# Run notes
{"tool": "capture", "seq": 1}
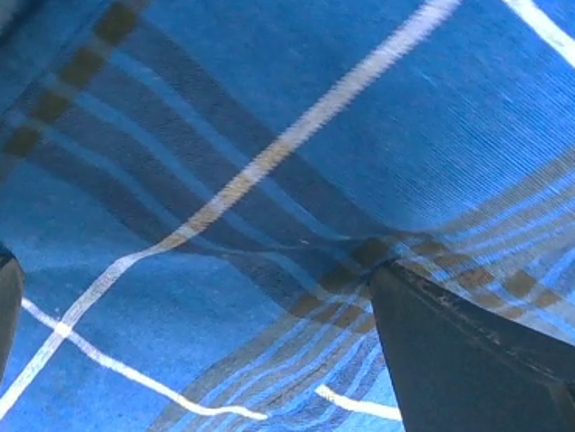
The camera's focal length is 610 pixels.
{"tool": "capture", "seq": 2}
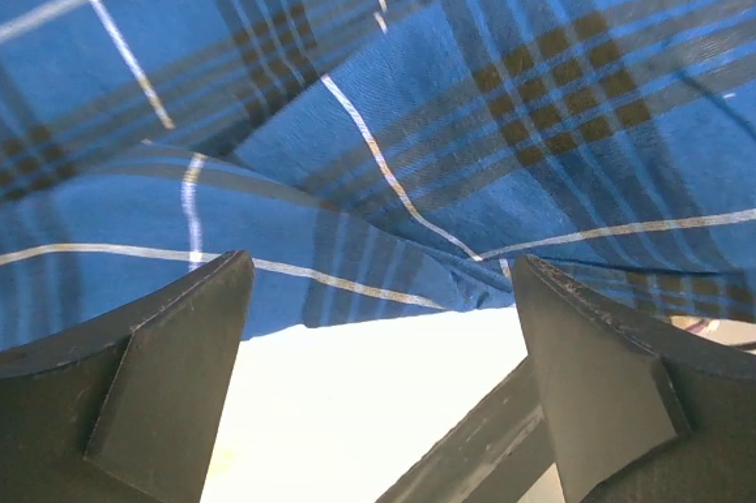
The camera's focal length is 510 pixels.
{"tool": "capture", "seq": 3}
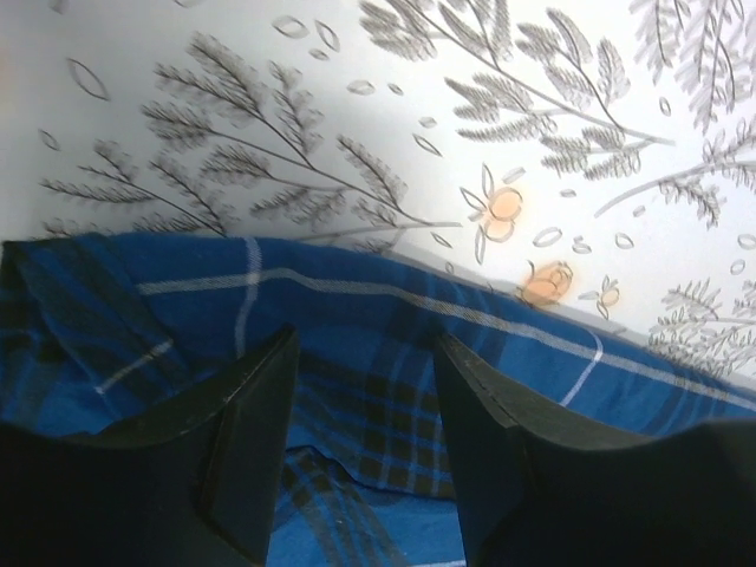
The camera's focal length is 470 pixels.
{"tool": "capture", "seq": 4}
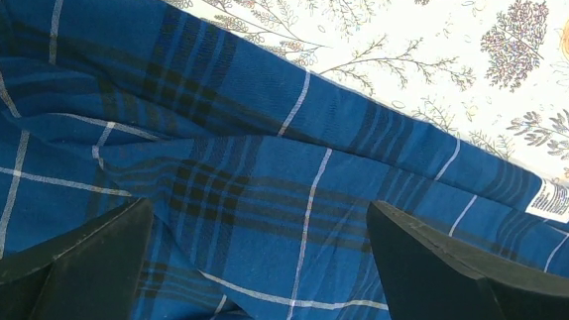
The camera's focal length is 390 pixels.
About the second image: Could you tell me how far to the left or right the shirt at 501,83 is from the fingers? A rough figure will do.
Right by 4cm
